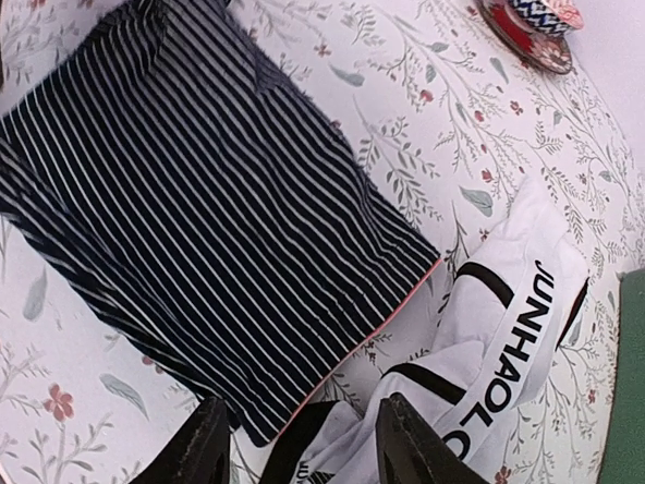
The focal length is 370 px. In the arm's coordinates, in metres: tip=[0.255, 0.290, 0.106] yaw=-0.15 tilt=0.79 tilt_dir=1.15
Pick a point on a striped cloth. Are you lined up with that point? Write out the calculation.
Striped cloth: pixel (167, 169)
Spot straight below the gripper: (257, 379)
Offset right in the picture ≈ -0.051 m
Offset up in the picture ≈ 0.111 m
Picture right, in the arm's axes = (cos(yaw), sin(yaw)) = (cos(-0.15), sin(-0.15)) = (0.989, -0.149)
Picture up, in the arm's axes = (-sin(yaw), cos(yaw)) = (0.149, 0.989)
Move = offset right × picture right + offset up × picture up = -0.051 × (0.989, -0.149) + 0.111 × (0.149, 0.989) = (-0.034, 0.117) m
Goal = tip + move = (0.255, 0.290) + (-0.034, 0.117) = (0.221, 0.407) m
Length of the move = √((-0.034)² + 0.117²) = 0.122 m
Lined up (within 0.02 m)? 0.122 ≥ 0.02, so no
